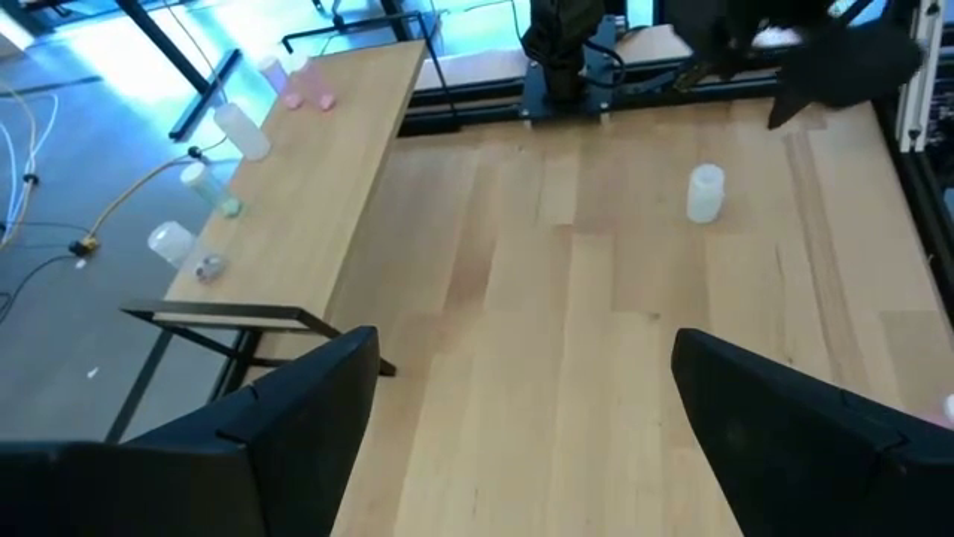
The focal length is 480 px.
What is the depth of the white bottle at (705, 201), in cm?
52.9
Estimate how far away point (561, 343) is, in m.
0.498
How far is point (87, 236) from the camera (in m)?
2.327
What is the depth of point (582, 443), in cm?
44.0
